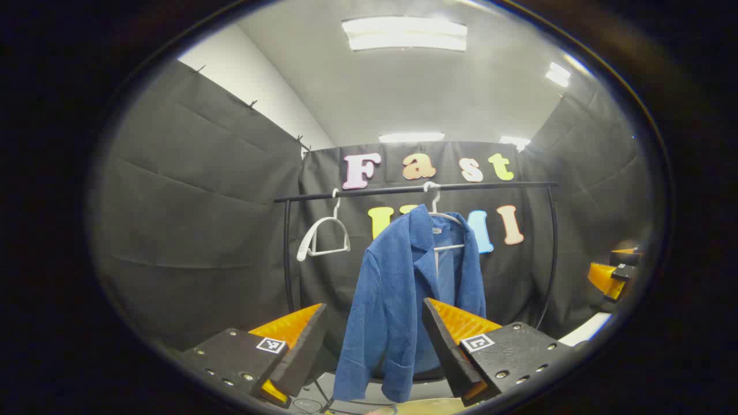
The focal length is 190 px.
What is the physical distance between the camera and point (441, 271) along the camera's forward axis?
1.521 feet

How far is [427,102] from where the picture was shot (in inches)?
83.34

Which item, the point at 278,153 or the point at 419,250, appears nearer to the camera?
the point at 419,250

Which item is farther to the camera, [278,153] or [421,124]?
[421,124]

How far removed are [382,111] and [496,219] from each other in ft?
7.907

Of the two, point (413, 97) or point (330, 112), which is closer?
point (413, 97)

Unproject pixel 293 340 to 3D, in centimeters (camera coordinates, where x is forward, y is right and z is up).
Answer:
(8.0, -4.6, -9.2)

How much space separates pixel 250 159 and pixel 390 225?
3.428 ft

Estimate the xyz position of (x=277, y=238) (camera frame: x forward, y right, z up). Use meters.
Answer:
(1.056, -0.580, -0.202)

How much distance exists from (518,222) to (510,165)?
525 millimetres

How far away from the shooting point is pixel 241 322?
0.612 metres

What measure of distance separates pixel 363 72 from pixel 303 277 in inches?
103.68

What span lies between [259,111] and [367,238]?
1.343 meters

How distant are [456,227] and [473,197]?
2.457ft

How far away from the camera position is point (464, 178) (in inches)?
48.52

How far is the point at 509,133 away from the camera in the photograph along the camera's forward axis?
2131mm

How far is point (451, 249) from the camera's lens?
1.642ft

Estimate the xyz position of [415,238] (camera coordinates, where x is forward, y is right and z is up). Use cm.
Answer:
(39.5, 10.4, -7.2)

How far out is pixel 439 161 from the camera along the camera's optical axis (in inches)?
52.57

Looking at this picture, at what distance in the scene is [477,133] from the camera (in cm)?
248.2

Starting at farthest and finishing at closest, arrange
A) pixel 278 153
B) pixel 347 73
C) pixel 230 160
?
1. pixel 347 73
2. pixel 278 153
3. pixel 230 160

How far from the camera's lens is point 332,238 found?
1173 millimetres

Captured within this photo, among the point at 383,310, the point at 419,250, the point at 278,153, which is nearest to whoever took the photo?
the point at 383,310
